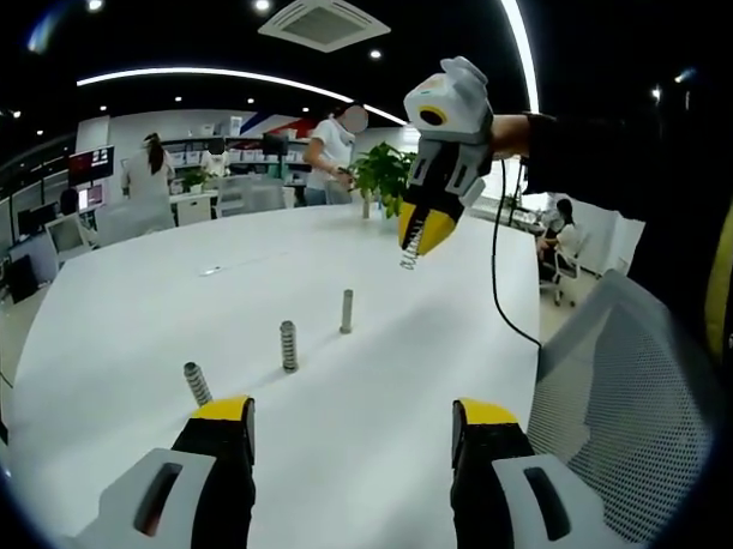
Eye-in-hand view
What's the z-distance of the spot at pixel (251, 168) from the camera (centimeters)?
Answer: 465.7 centimeters.
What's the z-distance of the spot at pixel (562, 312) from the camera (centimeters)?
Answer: 222.2 centimeters.
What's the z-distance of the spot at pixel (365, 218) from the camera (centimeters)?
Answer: 109.0 centimeters.
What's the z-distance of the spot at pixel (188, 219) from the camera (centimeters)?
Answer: 223.8 centimeters.
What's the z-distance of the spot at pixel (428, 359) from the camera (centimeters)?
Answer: 28.8 centimeters.
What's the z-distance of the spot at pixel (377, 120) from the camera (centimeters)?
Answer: 544.6 centimeters.
